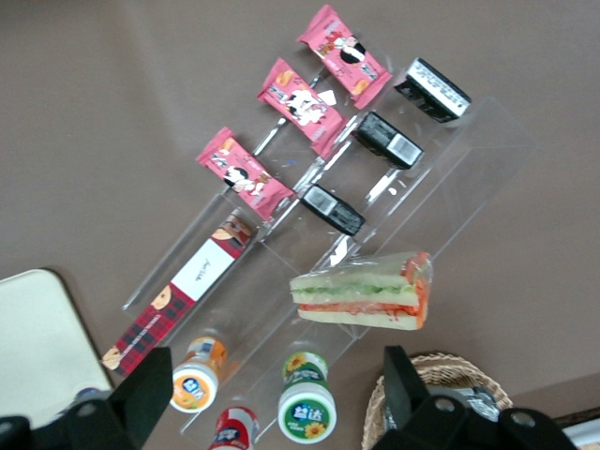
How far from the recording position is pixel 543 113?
1.691 ft

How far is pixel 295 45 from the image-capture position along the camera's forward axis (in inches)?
19.69

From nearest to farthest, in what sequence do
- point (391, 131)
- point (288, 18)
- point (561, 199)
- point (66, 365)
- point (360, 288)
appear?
point (360, 288) < point (391, 131) < point (288, 18) < point (561, 199) < point (66, 365)

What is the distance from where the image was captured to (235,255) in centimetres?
43.6

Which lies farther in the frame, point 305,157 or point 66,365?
point 66,365

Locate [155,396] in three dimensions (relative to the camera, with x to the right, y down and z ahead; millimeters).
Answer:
(-51, 58, 123)

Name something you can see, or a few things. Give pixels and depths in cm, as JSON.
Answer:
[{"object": "sandwich", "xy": [365, 293], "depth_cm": 32.2}]

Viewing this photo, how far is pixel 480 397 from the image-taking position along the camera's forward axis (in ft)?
1.66

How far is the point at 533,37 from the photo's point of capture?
1.636 feet

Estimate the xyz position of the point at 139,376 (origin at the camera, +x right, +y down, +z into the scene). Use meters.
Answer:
(-0.053, 0.048, 0.115)

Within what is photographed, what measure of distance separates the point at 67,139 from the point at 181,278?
28.4 cm

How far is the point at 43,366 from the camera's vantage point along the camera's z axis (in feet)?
1.88

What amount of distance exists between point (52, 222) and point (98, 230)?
0.07m

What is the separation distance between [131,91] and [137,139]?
67 millimetres

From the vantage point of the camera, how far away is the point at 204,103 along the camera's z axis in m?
0.51

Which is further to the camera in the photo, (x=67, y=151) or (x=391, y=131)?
(x=67, y=151)

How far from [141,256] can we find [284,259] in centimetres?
21.9

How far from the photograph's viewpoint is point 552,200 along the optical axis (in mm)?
536
